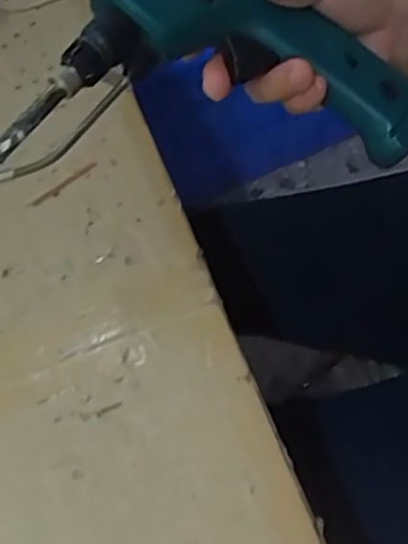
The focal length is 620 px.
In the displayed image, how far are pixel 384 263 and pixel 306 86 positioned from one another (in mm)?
313

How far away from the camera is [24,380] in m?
0.343

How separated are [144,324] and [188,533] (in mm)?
109

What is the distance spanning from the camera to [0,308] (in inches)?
14.29

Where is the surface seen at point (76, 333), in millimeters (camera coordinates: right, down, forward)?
(-71, 34, 351)

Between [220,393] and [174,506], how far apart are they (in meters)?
0.060

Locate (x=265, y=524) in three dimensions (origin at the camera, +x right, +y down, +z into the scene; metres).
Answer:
(0.030, 0.121, 0.304)

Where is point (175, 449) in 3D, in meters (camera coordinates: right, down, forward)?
(-0.015, 0.090, 0.321)

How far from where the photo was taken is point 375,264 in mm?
582

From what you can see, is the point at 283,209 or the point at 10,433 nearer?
the point at 10,433

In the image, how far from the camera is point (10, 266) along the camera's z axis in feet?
1.221

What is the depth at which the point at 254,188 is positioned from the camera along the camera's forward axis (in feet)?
4.127

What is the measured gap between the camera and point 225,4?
0.973 ft

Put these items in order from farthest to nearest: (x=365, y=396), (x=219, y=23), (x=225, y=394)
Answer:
(x=365, y=396) → (x=225, y=394) → (x=219, y=23)

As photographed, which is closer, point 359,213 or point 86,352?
point 86,352

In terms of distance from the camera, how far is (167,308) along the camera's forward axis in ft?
1.152

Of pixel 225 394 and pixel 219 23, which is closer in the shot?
pixel 219 23

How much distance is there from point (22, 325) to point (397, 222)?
0.369m

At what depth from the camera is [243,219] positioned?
23.61 inches

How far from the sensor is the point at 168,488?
0.313 metres

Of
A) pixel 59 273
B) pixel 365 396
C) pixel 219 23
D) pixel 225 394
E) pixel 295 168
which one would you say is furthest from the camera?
pixel 295 168

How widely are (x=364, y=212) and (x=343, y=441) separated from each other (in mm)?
210

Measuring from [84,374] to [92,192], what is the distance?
0.114 m
